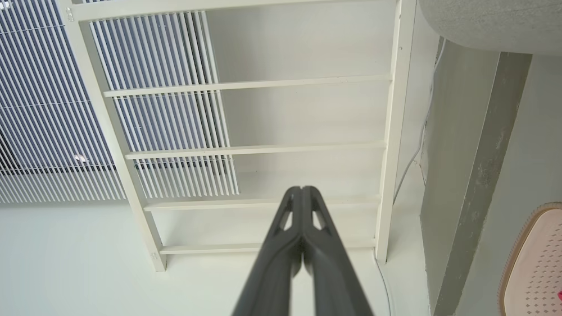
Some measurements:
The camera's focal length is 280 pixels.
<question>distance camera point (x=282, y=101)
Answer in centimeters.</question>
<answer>101.2</answer>
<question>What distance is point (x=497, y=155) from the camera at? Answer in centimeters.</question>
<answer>62.7</answer>
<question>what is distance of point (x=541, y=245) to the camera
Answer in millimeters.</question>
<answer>393</answer>
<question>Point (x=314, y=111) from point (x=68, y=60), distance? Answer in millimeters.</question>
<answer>839</answer>
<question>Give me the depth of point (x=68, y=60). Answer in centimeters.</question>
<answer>92.1</answer>
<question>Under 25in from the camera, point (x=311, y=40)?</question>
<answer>no</answer>
